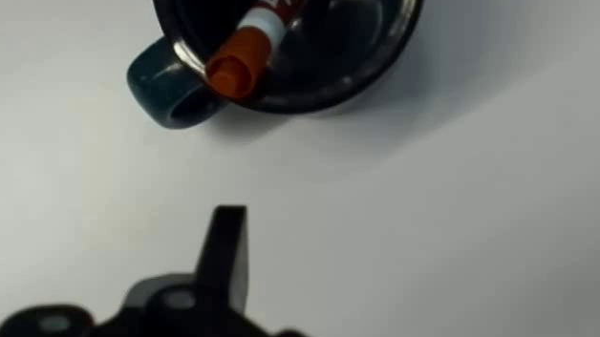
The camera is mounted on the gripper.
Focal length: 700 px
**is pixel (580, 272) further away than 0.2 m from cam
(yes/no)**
yes

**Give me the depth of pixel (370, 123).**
That's 0.345 m.

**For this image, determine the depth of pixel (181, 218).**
I'd say 0.358 m.

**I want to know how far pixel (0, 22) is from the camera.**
About 0.367 m.

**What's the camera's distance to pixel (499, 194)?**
I'd say 0.337 m.

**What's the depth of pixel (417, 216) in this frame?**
Its depth is about 0.343 m.

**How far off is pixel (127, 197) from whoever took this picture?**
Approximately 0.361 m.

